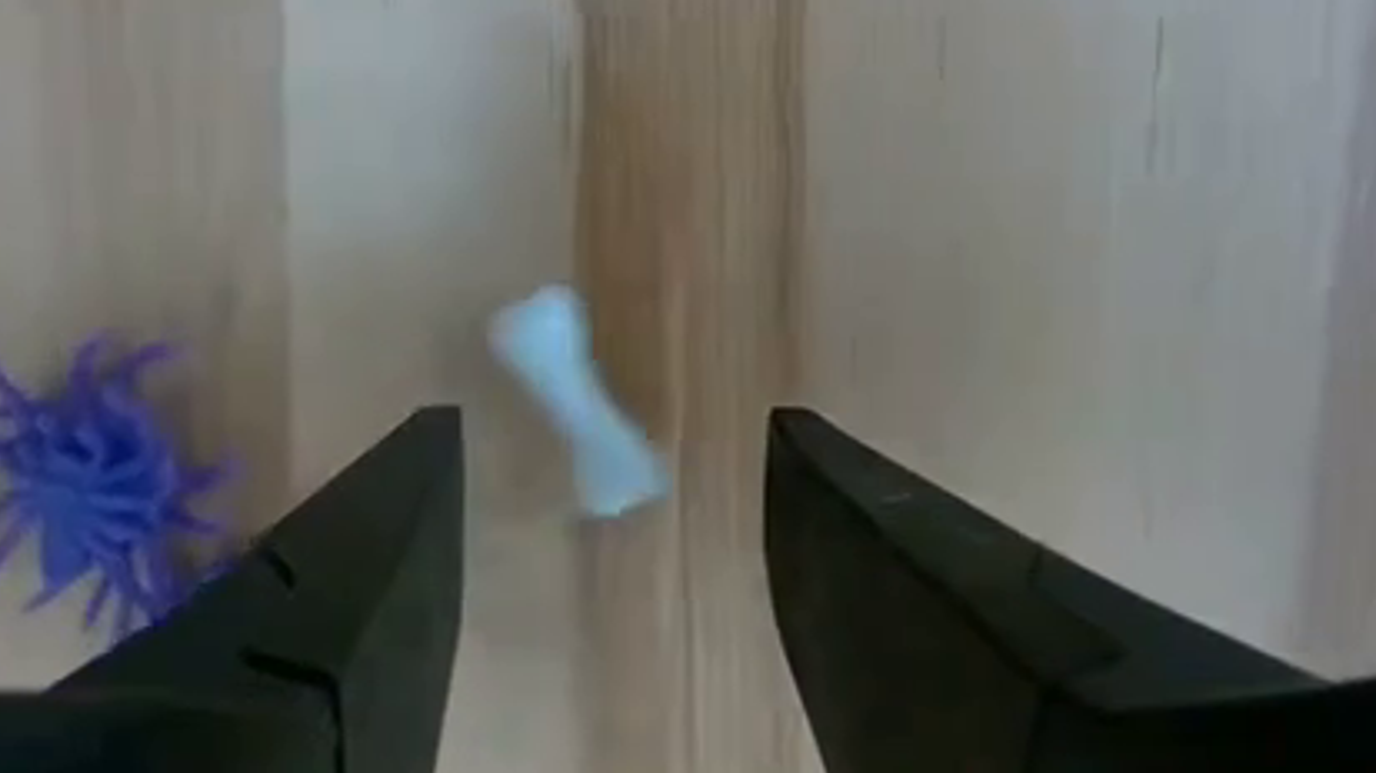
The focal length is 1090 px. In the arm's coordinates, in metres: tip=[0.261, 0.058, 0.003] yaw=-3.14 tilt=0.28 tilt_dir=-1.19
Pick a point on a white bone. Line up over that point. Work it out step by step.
White bone: at (534, 331)
Going straight down, the gripper lands at: (635, 446)
Error right in the image ~ -0.011 m
Error up in the image ~ 0.012 m
Image right, in the arm's axes = (cos(yaw), sin(yaw)) = (cos(-3.14), sin(-3.14)) = (-1.000, -0.002)
Image up, in the arm's axes = (-sin(yaw), cos(yaw)) = (0.002, -1.000)
Move = error right * image right + error up * image up = -0.011 * (-1.000, -0.002) + 0.012 * (0.002, -1.000) = (0.011, -0.012) m
Goal = tip + move = (0.261, 0.058) + (0.011, -0.012) = (0.272, 0.046) m
Length of the move = sqrt(0.011**2 + (-0.012)**2) = 0.016 m
Lined up before moving (within 0.02 m)? 0.016 < 0.02, so yes
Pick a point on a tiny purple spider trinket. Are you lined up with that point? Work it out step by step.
Tiny purple spider trinket: at (108, 488)
Going straight down, the gripper lands at: (635, 446)
Error right in the image ~ -0.057 m
Error up in the image ~ -0.005 m
Image right, in the arm's axes = (cos(yaw), sin(yaw)) = (cos(-3.14), sin(-3.14)) = (-1.000, -0.002)
Image up, in the arm's axes = (-sin(yaw), cos(yaw)) = (0.002, -1.000)
Move = error right * image right + error up * image up = -0.057 * (-1.000, -0.002) + (-0.005) * (0.002, -1.000) = (0.057, 0.005) m
Goal = tip + move = (0.261, 0.058) + (0.057, 0.005) = (0.318, 0.063) m
Length of the move = sqrt(0.057**2 + 0.005**2) = 0.057 m
Lined up (within 0.02 m)? 0.057 >= 0.02, so no
